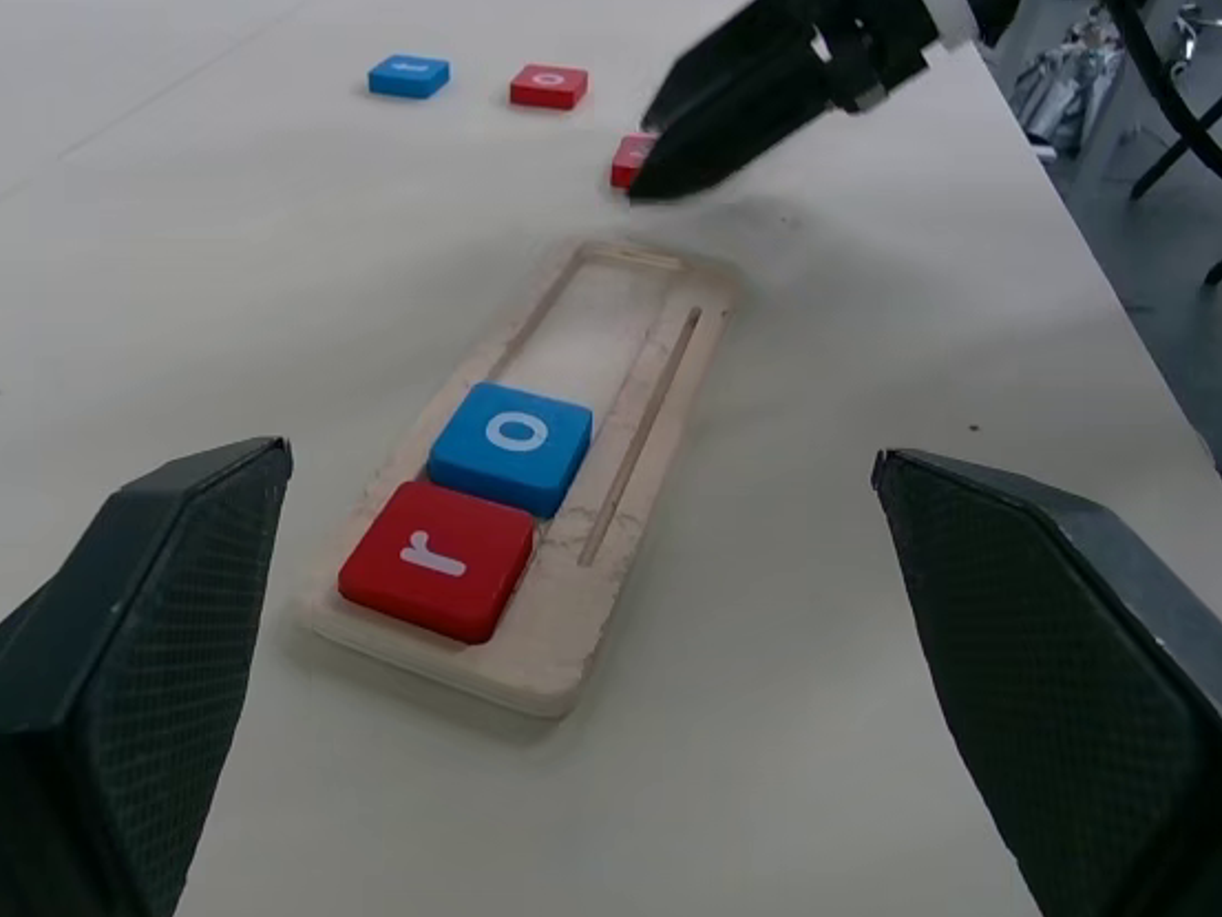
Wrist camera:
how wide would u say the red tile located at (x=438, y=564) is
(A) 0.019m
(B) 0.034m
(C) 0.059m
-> B
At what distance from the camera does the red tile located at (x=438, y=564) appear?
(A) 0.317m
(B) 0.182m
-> B
